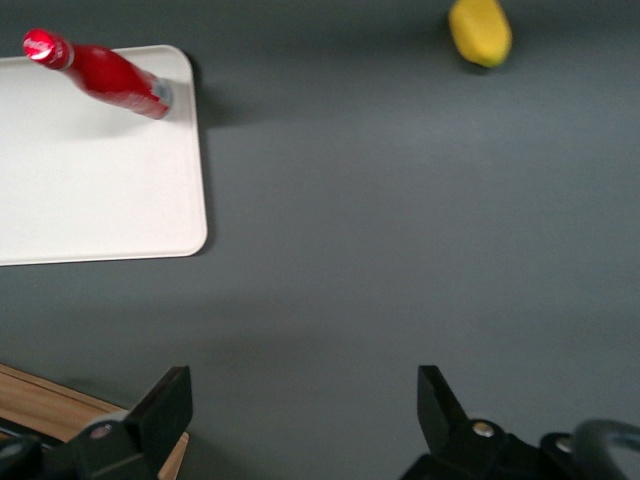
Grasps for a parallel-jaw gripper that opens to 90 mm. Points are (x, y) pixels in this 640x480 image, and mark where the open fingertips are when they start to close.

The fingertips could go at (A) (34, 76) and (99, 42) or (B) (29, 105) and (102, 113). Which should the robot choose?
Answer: A

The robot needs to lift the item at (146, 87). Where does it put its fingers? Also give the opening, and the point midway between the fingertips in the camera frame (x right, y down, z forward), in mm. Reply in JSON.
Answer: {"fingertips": [[45, 84], [93, 37]], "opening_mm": 62, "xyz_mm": [-226, -159, 338]}

